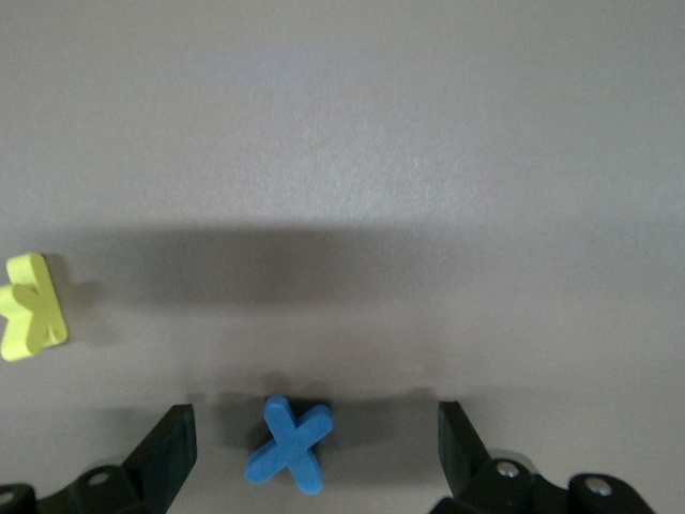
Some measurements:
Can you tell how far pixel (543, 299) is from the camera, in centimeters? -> It's about 16.1 centimeters away.
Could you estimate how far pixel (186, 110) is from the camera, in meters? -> 0.148 meters from the camera.
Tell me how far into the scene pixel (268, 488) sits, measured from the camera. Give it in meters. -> Around 0.161 meters.
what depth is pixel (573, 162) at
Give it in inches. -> It's about 6.2 inches away.
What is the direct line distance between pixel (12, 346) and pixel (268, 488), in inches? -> 4.1 inches or so.
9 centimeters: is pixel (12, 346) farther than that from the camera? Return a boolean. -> true
